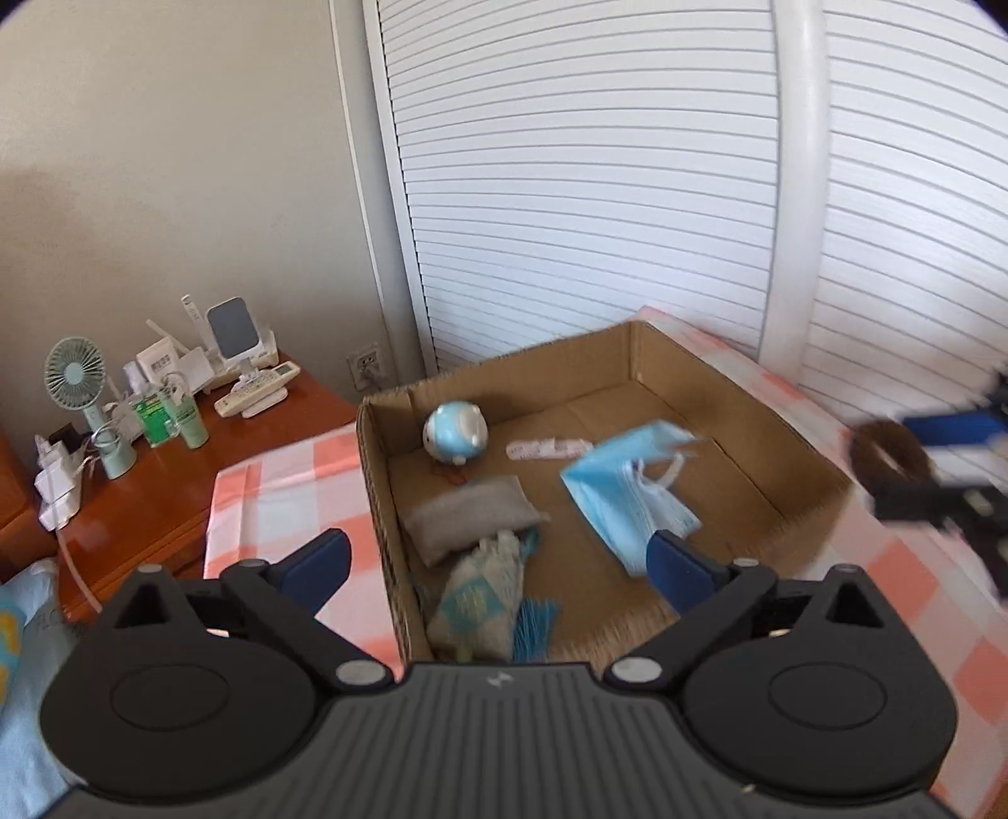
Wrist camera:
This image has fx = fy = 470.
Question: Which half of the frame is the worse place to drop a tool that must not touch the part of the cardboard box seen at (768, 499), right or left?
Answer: right

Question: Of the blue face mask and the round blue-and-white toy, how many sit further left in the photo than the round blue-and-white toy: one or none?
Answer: none

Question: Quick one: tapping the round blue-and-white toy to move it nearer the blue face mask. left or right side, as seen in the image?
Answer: left

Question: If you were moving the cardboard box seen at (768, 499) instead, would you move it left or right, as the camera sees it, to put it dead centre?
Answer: left

